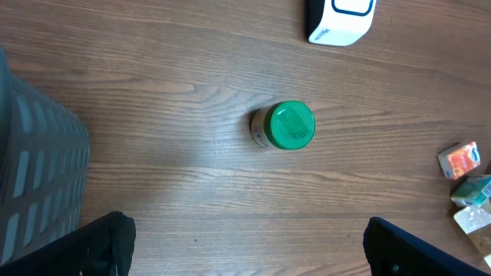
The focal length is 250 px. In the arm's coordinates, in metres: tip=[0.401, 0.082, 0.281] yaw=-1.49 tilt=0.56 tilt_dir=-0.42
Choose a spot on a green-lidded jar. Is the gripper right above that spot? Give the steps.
Green-lidded jar: at (284, 121)
Where the gripper would land: (189, 165)
Gap right in the image ≈ 0.112 m
Gap up in the image ≈ 0.062 m
Image right, in the arm's axes = (cos(yaw), sin(yaw)) = (cos(-1.49), sin(-1.49)) = (0.081, -0.997)
Image up, in the arm's axes = (-sin(yaw), cos(yaw)) = (0.997, 0.081)
Move = gap right · image right + gap up · image up = 0.112 · (0.081, -0.997) + 0.062 · (0.997, 0.081) = (0.071, -0.107) m
New position = tip + move = (0.401, 0.082) + (0.071, -0.107) = (0.472, -0.025) m
Length of the move = √(0.071² + (-0.107)²) = 0.128 m
Lined up (within 0.02 m)? 0.128 ≥ 0.02, so no
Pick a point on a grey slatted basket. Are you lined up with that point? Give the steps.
Grey slatted basket: at (44, 141)
Where the gripper would land: (189, 165)
Gap right in the image ≈ -0.113 m
Gap up in the image ≈ 0.032 m
Image right, in the arm's axes = (cos(yaw), sin(yaw)) = (cos(-1.49), sin(-1.49)) = (0.081, -0.997)
Image up, in the arm's axes = (-sin(yaw), cos(yaw)) = (0.997, 0.081)
Move = gap right · image right + gap up · image up = -0.113 · (0.081, -0.997) + 0.032 · (0.997, 0.081) = (0.023, 0.115) m
New position = tip + move = (0.401, 0.082) + (0.023, 0.115) = (0.424, 0.197) m
Length of the move = √(0.023² + 0.115²) = 0.117 m
Lined up (within 0.02 m)? 0.117 ≥ 0.02, so no
